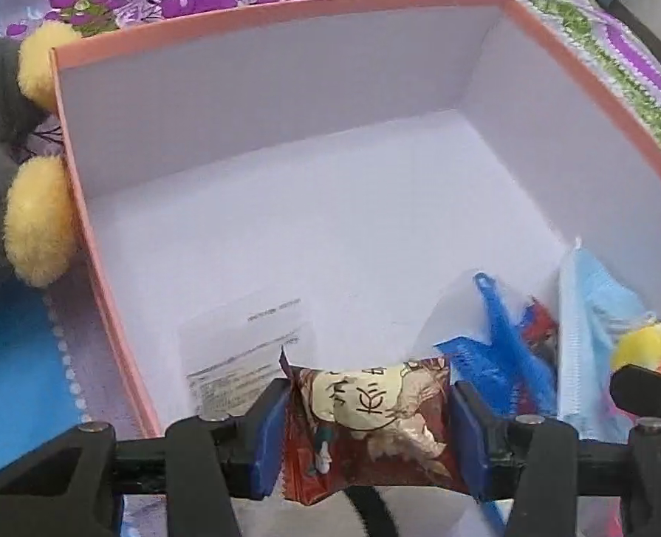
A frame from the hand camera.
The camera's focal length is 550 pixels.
Question: I want to know how far the orange box at pixel (605, 103) is from the camera.
Answer: 12.1 inches.

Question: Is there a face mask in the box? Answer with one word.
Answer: Yes

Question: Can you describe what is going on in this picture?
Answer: A gripper with dark jaws is holding a shiny wrapped snack above an open box with a pale interior and a pinkish-orange rim. Inside the box are a few items, including a blue plastic object, a light blue face mask and a piece with printed text. Patterned fabric and something fuzzy and yellow are visible outside the box.

Question: Depth reading at the spot at (63, 283)?
Answer: 11.5 inches.

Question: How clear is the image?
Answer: It is evenly lit but a little soft, so the fine print is hard to read.

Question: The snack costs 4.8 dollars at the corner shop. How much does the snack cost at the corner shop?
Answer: 4.8 dollars

